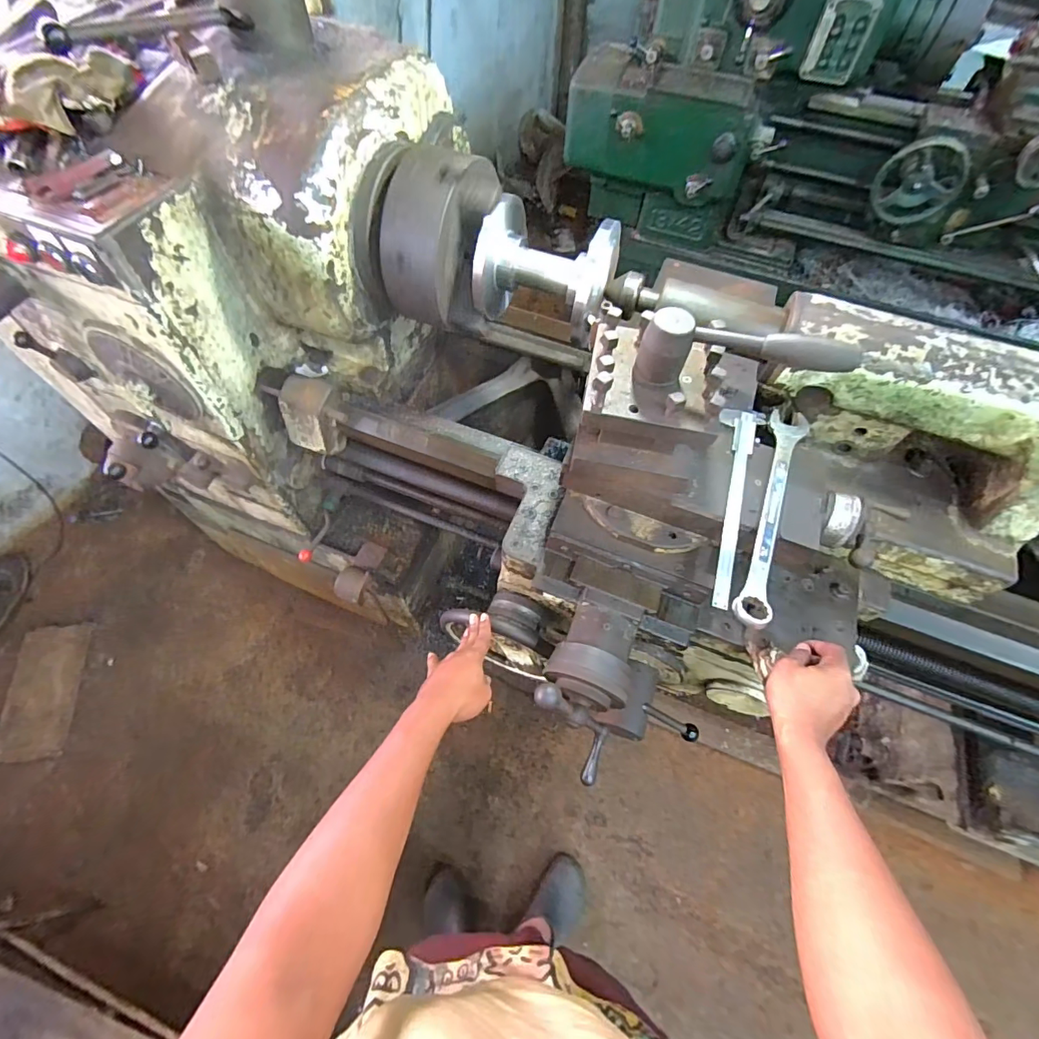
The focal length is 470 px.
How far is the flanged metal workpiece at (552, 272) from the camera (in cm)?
65.9
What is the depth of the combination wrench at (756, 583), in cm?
55.8
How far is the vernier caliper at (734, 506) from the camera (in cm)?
57.1
